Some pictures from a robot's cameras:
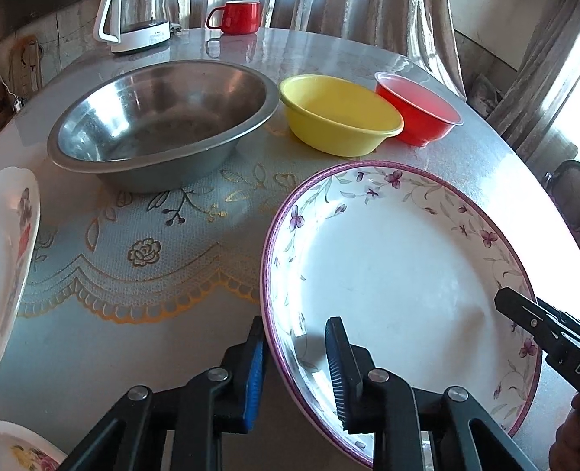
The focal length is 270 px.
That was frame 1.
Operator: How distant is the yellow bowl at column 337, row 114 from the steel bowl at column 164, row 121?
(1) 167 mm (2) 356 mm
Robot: (1) 167 mm
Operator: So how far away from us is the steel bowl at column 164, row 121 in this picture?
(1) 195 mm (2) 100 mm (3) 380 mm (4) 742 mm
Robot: (1) 195 mm
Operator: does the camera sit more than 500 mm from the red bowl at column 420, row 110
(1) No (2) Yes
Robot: (1) No
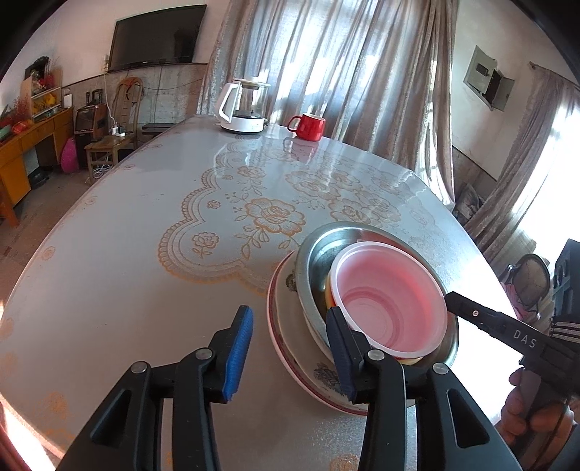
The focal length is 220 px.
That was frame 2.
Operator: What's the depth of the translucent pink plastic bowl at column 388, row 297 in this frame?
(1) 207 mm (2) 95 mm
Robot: (1) 207 mm
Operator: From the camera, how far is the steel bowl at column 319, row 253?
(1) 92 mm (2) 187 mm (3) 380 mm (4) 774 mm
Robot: (2) 187 mm
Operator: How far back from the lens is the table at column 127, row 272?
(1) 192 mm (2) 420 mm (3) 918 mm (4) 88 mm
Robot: (1) 192 mm
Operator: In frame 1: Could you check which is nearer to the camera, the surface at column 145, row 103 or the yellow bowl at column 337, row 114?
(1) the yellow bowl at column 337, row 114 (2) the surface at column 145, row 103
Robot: (2) the surface at column 145, row 103
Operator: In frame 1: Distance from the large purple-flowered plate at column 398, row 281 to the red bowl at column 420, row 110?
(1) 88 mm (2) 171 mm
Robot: (2) 171 mm
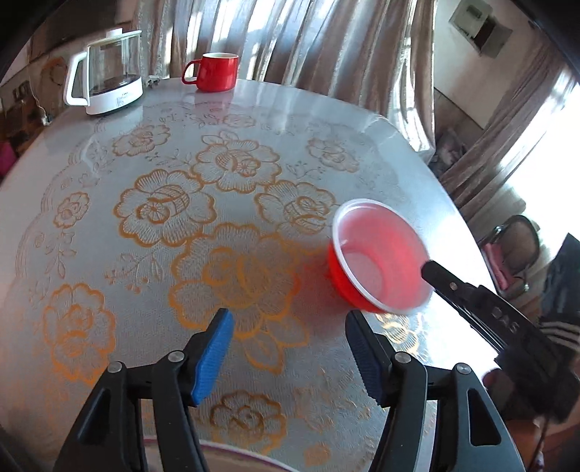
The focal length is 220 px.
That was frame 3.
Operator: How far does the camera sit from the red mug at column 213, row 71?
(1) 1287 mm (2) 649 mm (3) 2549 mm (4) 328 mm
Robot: (4) 328 mm
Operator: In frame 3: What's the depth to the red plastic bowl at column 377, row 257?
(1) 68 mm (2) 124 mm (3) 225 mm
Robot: (3) 225 mm
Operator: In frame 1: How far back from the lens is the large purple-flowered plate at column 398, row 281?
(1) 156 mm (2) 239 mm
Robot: (1) 156 mm
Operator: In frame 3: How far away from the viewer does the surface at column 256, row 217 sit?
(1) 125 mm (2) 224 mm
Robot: (2) 224 mm
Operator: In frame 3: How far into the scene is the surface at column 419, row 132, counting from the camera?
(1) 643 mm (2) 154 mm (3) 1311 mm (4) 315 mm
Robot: (3) 1311 mm
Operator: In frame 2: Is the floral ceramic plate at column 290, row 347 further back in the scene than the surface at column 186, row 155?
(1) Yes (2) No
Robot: (2) No
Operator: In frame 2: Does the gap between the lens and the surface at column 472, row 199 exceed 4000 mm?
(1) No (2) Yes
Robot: (1) No
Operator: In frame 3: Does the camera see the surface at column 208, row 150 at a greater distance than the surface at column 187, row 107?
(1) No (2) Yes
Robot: (1) No
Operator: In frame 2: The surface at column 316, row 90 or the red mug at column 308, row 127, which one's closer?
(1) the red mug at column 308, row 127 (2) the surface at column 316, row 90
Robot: (1) the red mug at column 308, row 127
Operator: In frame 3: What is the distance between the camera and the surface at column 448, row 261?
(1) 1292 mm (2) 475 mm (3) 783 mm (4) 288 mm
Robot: (4) 288 mm
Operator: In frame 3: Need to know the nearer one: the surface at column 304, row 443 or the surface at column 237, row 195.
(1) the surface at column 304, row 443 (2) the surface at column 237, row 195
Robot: (1) the surface at column 304, row 443
